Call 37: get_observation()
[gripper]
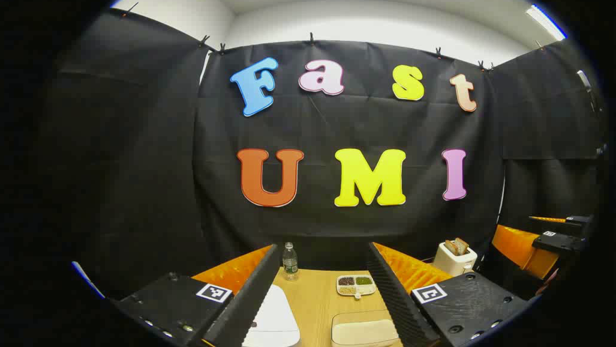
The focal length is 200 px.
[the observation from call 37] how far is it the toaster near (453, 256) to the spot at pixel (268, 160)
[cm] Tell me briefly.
Roughly 86.4 centimeters.
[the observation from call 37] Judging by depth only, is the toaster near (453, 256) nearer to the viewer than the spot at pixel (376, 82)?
Yes
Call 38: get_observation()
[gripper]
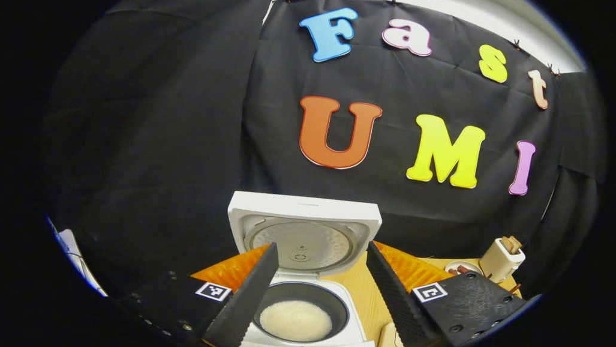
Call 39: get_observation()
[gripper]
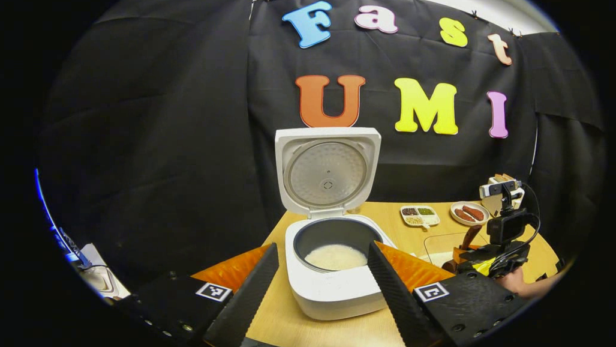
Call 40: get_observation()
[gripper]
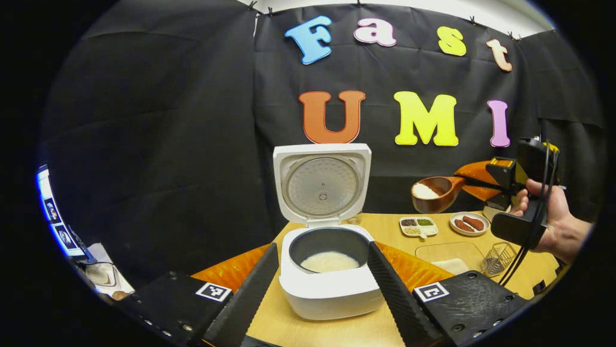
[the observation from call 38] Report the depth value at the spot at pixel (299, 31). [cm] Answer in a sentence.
It's roughly 60.3 centimeters from the lens.
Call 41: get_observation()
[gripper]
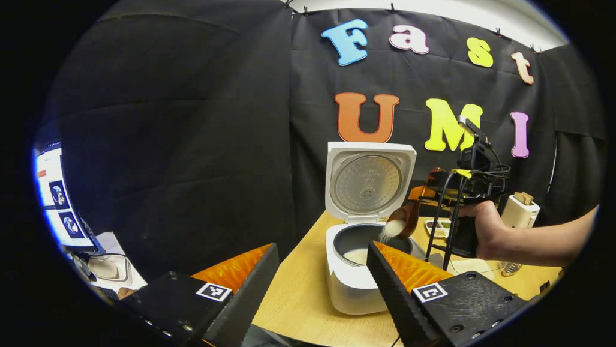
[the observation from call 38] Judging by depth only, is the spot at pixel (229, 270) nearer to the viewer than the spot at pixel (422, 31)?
Yes
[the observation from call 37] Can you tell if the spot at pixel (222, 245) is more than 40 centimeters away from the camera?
Yes
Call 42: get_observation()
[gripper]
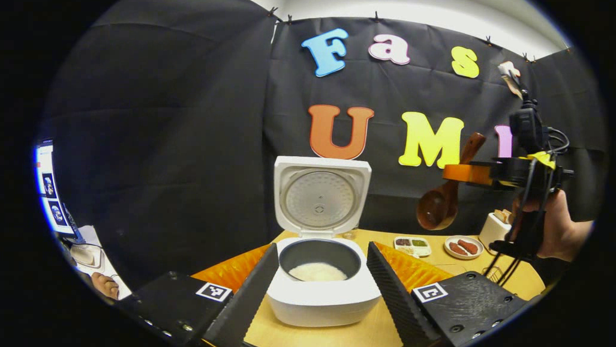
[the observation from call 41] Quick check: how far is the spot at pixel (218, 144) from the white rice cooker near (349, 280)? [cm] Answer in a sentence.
I'd say 65.5 centimeters.
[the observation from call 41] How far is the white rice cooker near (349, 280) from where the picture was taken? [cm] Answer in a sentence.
The white rice cooker near (349, 280) sits about 25.1 centimeters away.
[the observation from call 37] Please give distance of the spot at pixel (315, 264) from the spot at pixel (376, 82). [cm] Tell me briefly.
Estimated: 100.4 centimeters.
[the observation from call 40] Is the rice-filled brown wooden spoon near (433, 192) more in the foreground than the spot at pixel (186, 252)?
Yes
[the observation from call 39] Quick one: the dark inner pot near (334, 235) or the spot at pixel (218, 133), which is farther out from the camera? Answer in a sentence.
The spot at pixel (218, 133) lies farther out.
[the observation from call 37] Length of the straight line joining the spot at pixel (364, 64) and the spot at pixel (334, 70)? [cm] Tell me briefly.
Straight line: 15.7 centimeters.
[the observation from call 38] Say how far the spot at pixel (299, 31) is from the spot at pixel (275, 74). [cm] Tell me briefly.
About 26.5 centimeters, straight-line.
